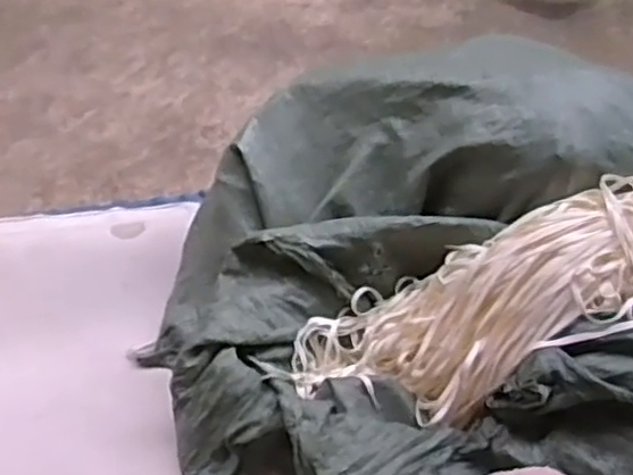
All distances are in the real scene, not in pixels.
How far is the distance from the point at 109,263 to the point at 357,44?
30.33 inches

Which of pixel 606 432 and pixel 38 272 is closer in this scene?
pixel 606 432

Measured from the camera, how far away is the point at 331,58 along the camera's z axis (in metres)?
1.646

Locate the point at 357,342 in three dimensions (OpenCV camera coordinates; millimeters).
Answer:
(58, 143, 1047)

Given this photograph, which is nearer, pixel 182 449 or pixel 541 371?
pixel 541 371

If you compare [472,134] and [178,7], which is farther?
[178,7]

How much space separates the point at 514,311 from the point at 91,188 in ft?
2.645

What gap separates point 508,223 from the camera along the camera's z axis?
3.245ft

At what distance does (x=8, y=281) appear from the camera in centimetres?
122.1

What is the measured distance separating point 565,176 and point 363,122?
286 mm

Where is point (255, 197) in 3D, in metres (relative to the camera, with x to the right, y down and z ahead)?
(-0.080, -0.055, 1.068)

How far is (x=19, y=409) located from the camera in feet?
3.581

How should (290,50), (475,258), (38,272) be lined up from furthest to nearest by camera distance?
(290,50), (38,272), (475,258)

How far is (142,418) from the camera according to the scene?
1051 millimetres

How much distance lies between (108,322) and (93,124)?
1.575 feet

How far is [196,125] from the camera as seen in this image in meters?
1.477

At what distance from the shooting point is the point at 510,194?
3.195 ft

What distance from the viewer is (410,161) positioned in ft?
3.363

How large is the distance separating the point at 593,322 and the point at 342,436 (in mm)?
328

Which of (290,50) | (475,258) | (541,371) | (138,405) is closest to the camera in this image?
(541,371)

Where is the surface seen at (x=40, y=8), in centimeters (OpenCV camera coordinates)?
(-58.3, -49.2, 176.6)

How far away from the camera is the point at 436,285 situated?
998 mm

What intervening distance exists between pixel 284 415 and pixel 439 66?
1.618 feet
